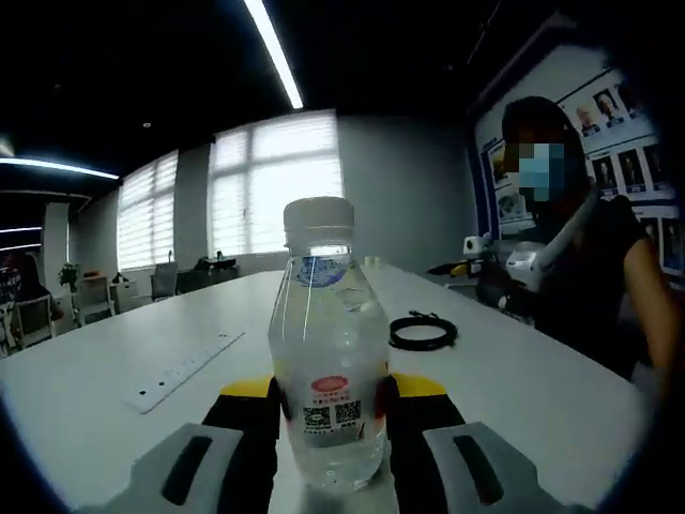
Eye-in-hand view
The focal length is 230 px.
What's the distance from my viewpoint to point (x=300, y=365)? 0.08 m
Give me the depth of point (x=374, y=174). 2.34 m
From the camera's point of view, is point (x=174, y=265) or point (x=313, y=354) farther away? Point (x=174, y=265)
please estimate depth for point (x=254, y=172) 2.45 m
Let me check the distance from point (x=336, y=191) to point (x=313, y=354). 2.49 m
